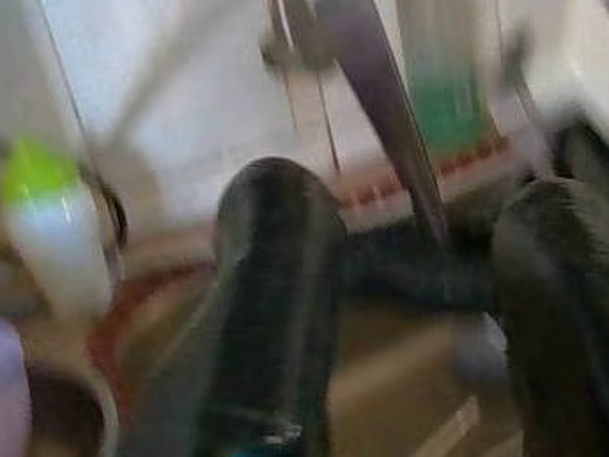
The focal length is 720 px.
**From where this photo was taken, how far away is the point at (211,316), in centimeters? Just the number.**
7.5

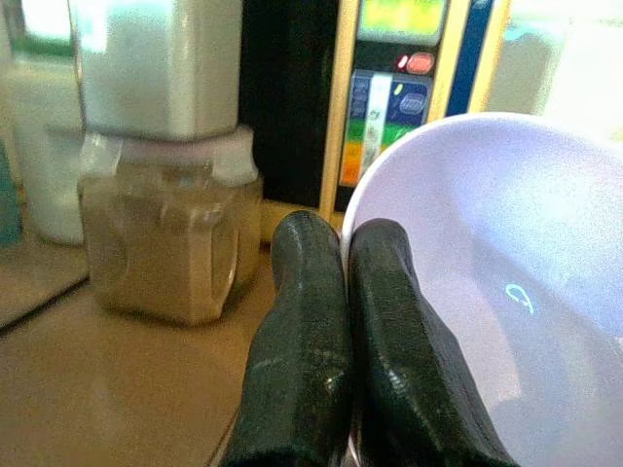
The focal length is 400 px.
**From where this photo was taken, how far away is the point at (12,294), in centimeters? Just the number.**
32.8

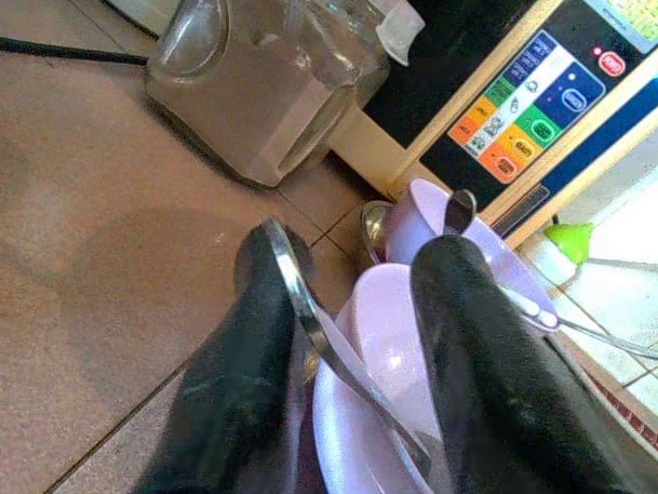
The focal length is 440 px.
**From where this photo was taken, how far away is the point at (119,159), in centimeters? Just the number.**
22.8

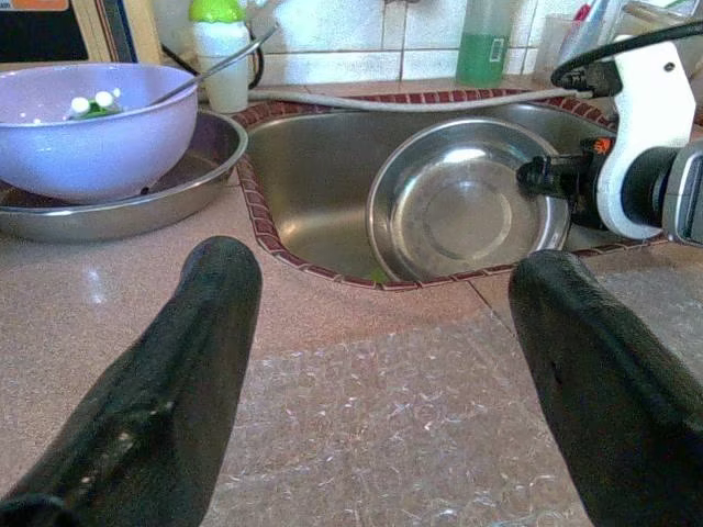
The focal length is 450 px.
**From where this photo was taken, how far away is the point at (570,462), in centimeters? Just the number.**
7.9

